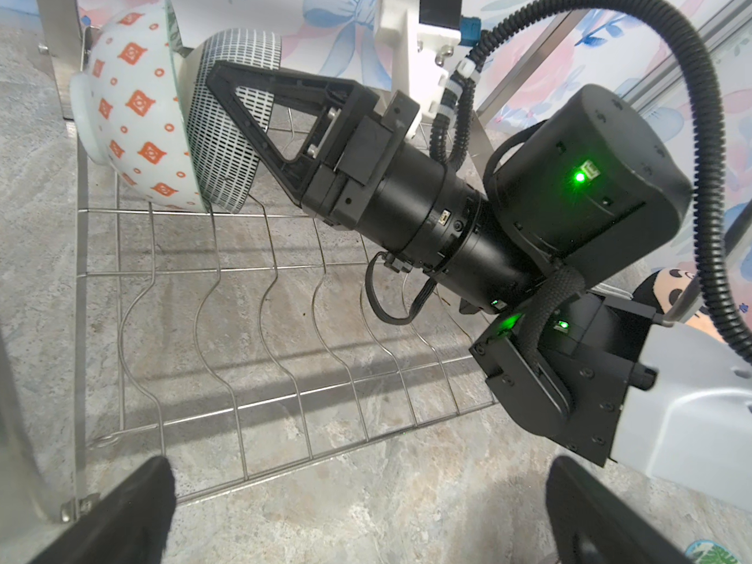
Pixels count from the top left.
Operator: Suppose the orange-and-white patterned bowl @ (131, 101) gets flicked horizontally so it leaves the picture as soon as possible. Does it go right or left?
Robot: Left
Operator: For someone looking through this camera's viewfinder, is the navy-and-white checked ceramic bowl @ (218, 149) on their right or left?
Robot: Left
